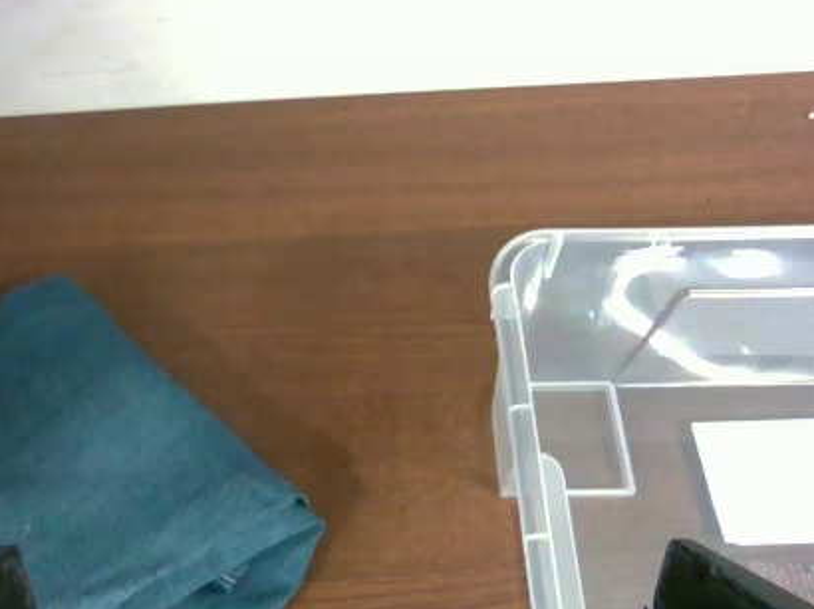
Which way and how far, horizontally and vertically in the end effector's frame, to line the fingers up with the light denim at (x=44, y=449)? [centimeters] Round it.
16 cm left, then 12 cm down
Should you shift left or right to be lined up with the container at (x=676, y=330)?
right
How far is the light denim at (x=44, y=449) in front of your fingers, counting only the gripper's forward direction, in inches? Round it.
approx. 8 in
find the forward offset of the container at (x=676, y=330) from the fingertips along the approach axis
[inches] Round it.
approx. 10 in
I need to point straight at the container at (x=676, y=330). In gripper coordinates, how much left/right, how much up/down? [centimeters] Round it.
18 cm right, then 7 cm down
